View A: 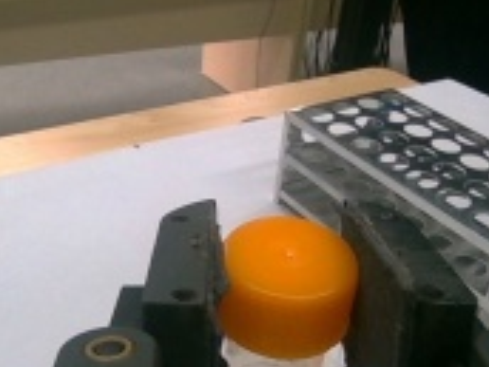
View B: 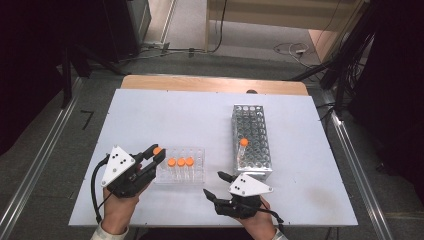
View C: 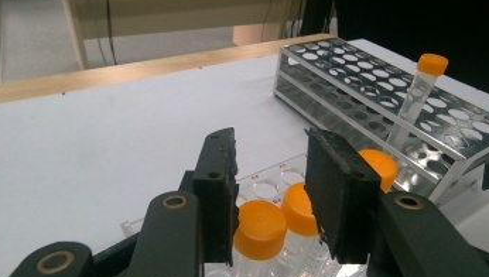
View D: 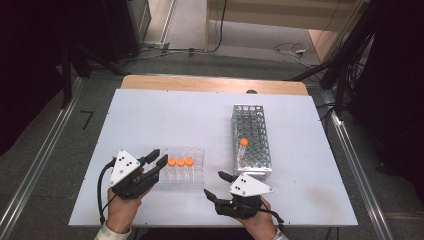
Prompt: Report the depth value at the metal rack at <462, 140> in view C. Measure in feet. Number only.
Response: 0.9

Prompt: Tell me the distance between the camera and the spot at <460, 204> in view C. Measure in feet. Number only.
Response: 1.0

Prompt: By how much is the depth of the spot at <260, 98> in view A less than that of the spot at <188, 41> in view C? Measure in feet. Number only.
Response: 5.7

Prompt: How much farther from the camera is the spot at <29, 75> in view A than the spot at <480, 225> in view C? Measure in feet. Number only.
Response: 7.0

